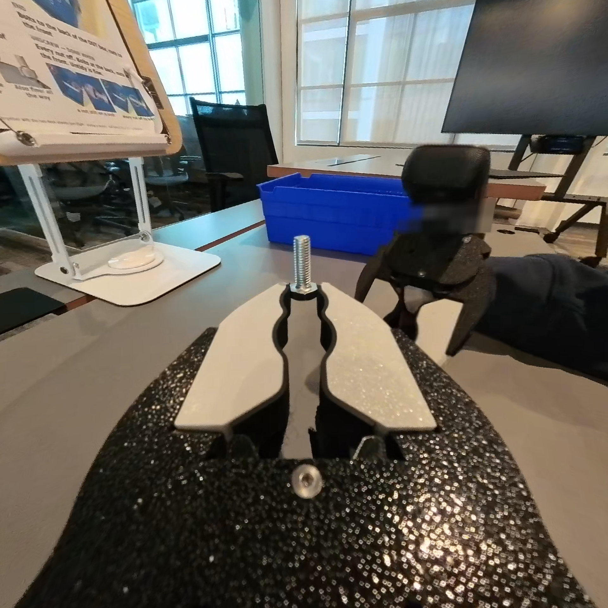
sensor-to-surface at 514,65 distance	1867 mm.
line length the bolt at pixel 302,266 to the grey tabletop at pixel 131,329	236 mm.
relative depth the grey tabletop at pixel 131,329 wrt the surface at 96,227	-2263 mm.
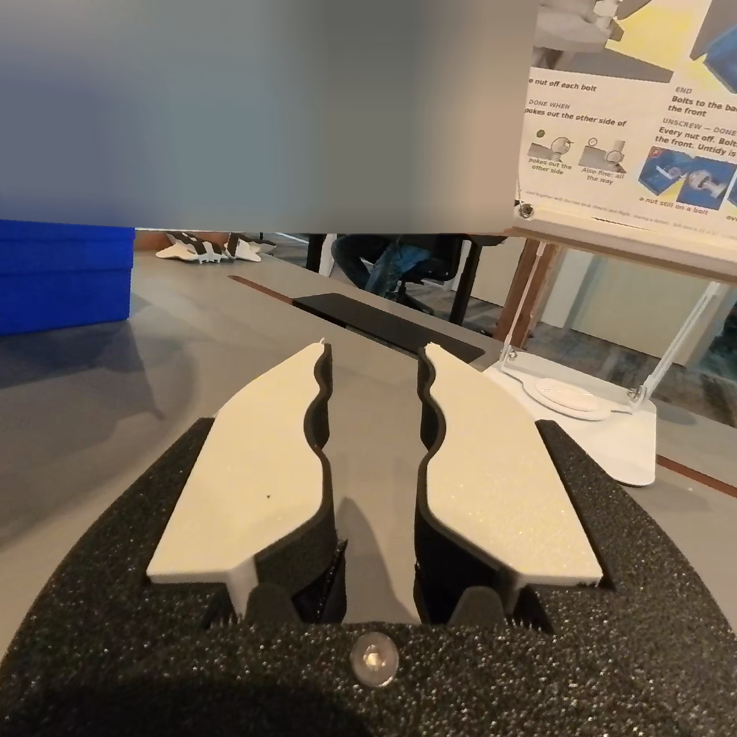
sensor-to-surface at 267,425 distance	91 mm.
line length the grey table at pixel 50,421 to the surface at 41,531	91 mm.
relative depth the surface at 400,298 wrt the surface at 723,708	2538 mm.
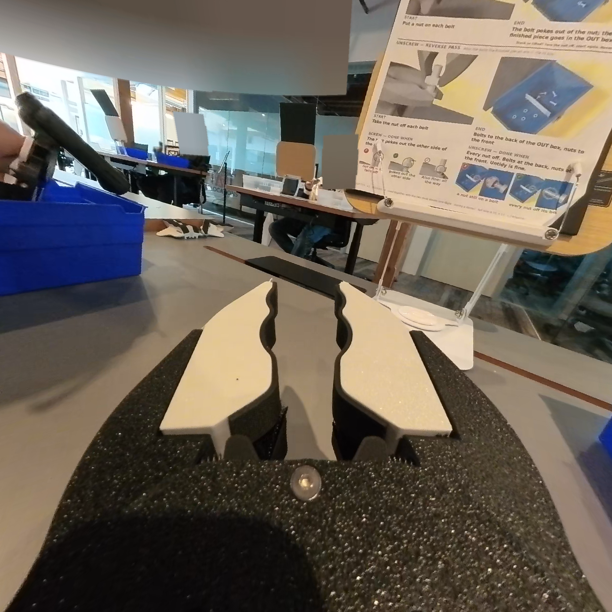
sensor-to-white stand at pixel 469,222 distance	322 mm.
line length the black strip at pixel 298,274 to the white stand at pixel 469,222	308 mm.
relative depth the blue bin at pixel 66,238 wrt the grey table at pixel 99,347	62 mm.
